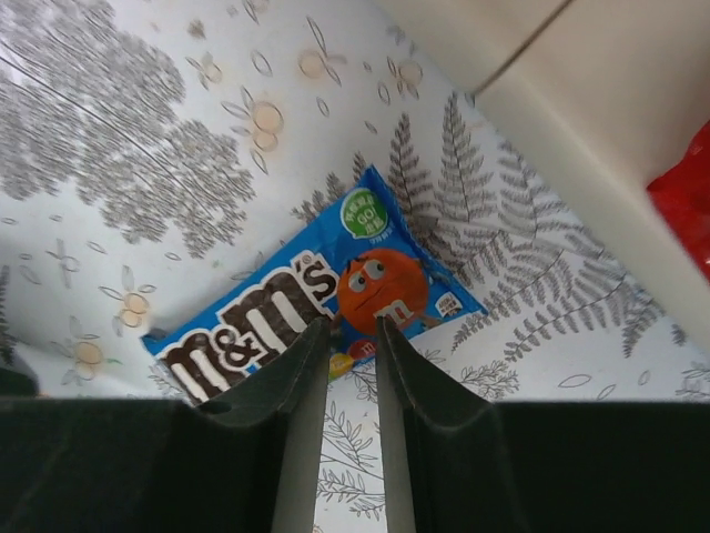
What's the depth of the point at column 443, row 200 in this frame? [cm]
I'd estimate 15.8 cm.

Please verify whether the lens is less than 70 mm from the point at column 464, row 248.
No

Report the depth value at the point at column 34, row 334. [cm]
Maybe 19.3 cm.

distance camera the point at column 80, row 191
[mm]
Looks like 171 mm.

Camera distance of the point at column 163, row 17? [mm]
Looks like 148 mm.

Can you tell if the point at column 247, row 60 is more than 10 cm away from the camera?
Yes

